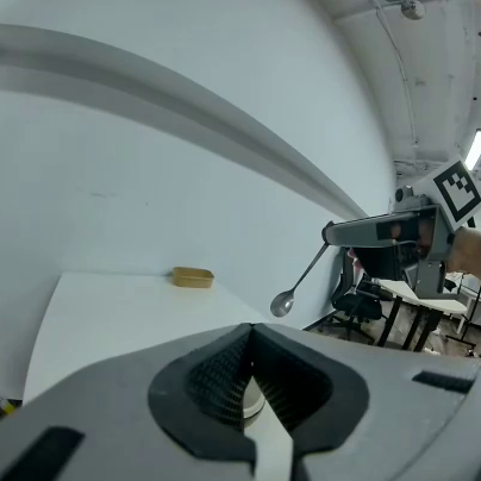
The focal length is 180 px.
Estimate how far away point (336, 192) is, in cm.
150.4
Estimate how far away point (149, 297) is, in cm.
52.0
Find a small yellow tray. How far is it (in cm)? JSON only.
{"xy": [202, 281], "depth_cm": 70.4}
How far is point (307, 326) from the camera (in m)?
2.002
